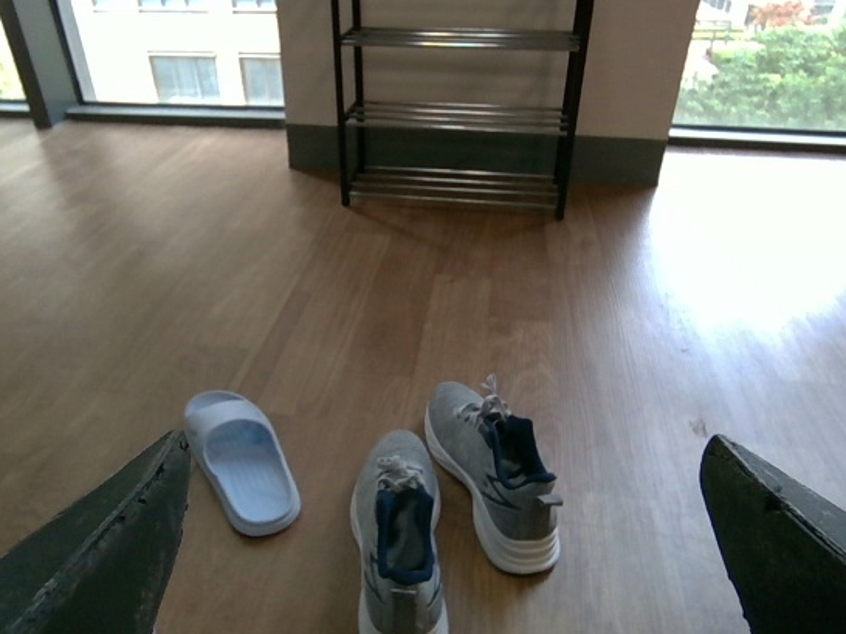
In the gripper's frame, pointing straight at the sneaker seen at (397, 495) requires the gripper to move down.
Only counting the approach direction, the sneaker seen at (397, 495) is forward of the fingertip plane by 30.1 centimetres.
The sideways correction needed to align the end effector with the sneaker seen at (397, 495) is 0.7 centimetres left.
